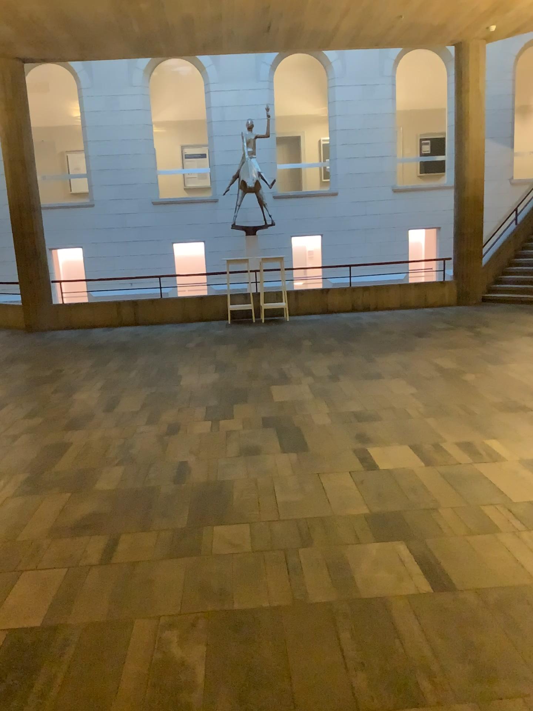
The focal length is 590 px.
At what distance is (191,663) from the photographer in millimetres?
2174

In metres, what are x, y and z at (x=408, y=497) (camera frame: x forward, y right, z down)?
(3.43, 0.83, 0.87)

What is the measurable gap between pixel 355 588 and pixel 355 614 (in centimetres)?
18

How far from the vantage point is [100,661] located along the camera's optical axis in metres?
2.21

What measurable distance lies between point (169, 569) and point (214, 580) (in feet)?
0.80

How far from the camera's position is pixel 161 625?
2.40 m

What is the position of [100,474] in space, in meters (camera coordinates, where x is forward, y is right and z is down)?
(3.97, -1.12, 0.86)

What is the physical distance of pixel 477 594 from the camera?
2.50 m

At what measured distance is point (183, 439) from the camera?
15.2 feet

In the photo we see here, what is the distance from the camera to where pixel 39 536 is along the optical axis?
10.4 ft

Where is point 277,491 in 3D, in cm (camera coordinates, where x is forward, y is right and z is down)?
(362, 8, 88)

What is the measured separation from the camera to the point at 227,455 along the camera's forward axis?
4254mm

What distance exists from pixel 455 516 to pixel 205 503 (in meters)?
1.42

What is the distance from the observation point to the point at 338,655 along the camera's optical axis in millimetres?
2176

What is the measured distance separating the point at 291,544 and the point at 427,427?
2.00 meters

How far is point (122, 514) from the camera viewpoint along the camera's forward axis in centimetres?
339
